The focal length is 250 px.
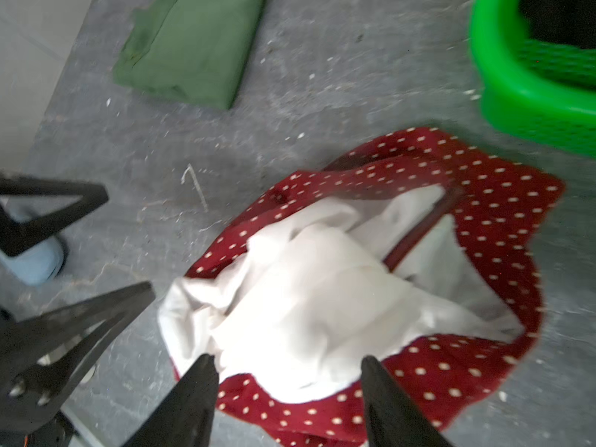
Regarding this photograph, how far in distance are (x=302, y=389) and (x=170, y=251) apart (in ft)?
0.807

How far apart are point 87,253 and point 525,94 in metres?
0.493

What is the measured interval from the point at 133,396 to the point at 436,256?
0.364 m

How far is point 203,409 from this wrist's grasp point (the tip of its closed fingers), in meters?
0.032

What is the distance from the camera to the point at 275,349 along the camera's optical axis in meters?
0.141

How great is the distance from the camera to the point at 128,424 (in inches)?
11.55

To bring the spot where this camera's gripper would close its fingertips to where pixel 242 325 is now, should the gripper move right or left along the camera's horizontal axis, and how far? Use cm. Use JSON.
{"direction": "left", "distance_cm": 3.2}

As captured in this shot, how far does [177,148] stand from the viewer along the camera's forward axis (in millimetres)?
336

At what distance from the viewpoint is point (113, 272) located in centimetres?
33.4

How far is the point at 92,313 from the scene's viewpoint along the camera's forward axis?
12.2 centimetres

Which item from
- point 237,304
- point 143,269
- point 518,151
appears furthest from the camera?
point 143,269

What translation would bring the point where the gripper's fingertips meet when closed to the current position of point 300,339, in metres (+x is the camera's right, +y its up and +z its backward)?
(0.004, -0.010, -0.045)

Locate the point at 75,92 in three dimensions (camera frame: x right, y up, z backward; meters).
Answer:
(-0.378, 0.206, -0.412)

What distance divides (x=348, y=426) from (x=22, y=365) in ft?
0.505

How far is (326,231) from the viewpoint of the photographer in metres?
0.162

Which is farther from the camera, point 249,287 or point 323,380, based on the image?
point 249,287

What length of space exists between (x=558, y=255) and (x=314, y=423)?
0.230m

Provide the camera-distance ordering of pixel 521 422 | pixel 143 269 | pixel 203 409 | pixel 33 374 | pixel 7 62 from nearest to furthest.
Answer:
pixel 203 409 → pixel 33 374 → pixel 521 422 → pixel 143 269 → pixel 7 62

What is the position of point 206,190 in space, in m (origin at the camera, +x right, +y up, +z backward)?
(-0.116, 0.039, -0.313)

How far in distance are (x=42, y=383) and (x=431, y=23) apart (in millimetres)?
401

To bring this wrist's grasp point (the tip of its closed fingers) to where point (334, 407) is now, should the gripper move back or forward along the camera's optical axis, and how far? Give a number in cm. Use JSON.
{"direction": "forward", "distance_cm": 4.3}

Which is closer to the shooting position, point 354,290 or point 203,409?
point 203,409

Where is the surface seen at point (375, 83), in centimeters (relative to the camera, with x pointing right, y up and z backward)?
(8.3, 14.1, -27.4)

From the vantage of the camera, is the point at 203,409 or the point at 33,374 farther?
the point at 33,374

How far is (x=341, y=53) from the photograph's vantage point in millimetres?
290

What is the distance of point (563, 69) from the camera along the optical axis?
0.210m

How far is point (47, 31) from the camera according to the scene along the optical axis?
45.6 centimetres
